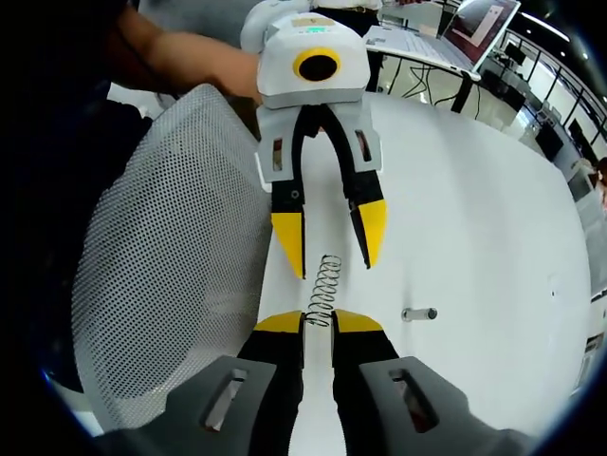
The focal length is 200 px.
Input: Please determine how far apart point (x=398, y=90) and point (x=428, y=162) are.
(a) 1644 millimetres
(b) 2628 millimetres
Output: (a)
Input: Check which of point (x=428, y=162) and point (x=344, y=262) is farther from the camera.
(a) point (x=428, y=162)
(b) point (x=344, y=262)
Output: (a)
Input: How far off is point (x=223, y=173) from whoever took this picture?
(a) 215 millimetres
(b) 128 millimetres
Output: (a)
Input: Between point (x=166, y=330) and point (x=197, y=198), what's the distance?
(a) 298 millimetres
(b) 145 millimetres
Output: (b)
Input: At what distance from the camera does point (x=440, y=231) appear?
(a) 170 millimetres
(b) 241 millimetres
(c) 343 millimetres
Output: (b)
Input: Depth to point (x=197, y=198), please.
(a) 57 millimetres
(b) 31 millimetres
(c) 104 millimetres
(d) 188 millimetres
Output: (d)
Input: What's the distance from my viewpoint to point (x=166, y=330)?
(a) 144 millimetres
(b) 207 millimetres
Output: (a)
Input: For this image, determine the depth of point (x=398, y=90).
(a) 646 millimetres
(b) 1387 millimetres
(c) 2979 millimetres
(d) 6398 millimetres
Output: (b)
